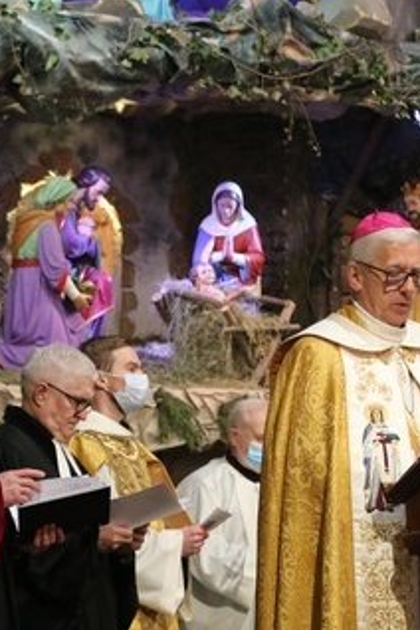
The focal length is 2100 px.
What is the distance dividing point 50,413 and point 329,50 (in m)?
10.2

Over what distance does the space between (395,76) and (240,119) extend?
1.65m

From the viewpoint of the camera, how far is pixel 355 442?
595cm

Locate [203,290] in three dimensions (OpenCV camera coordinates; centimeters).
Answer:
(-5, -19, 1658)

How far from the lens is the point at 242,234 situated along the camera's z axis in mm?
16961

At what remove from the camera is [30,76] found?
15.9 meters

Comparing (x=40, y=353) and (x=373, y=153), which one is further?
(x=373, y=153)

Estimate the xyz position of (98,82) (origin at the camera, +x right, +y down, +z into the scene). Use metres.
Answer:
(-0.86, -1.78, 16.18)

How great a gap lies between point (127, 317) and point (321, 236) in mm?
1912

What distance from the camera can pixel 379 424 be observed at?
6.01 metres

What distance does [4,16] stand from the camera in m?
15.8

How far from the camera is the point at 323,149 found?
1852cm

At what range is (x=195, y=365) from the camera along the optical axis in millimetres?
15969

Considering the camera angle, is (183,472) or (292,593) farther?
(183,472)

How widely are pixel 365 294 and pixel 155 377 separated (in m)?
9.50

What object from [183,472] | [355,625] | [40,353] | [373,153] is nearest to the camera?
[355,625]

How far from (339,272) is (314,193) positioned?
745 millimetres

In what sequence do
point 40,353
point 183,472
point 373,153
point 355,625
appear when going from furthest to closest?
point 373,153 > point 183,472 > point 40,353 > point 355,625

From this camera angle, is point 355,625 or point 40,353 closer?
point 355,625

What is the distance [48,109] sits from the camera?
16244 millimetres

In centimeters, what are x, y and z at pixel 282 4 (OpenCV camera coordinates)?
(57, -245, 1677)

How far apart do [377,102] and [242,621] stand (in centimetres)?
869

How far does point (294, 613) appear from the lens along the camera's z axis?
5781mm
